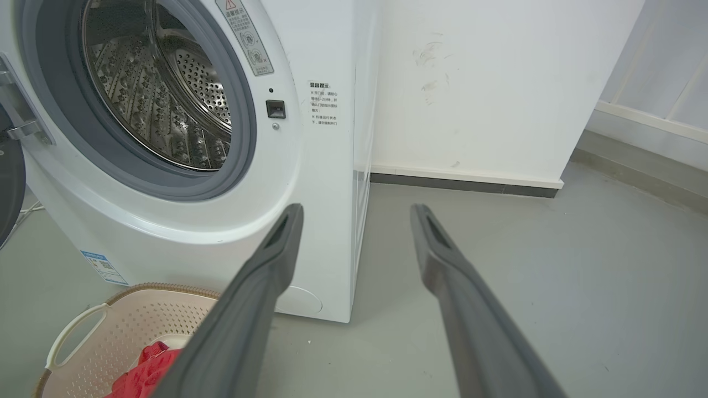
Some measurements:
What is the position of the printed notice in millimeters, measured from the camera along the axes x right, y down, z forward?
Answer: (-32, -112, 301)
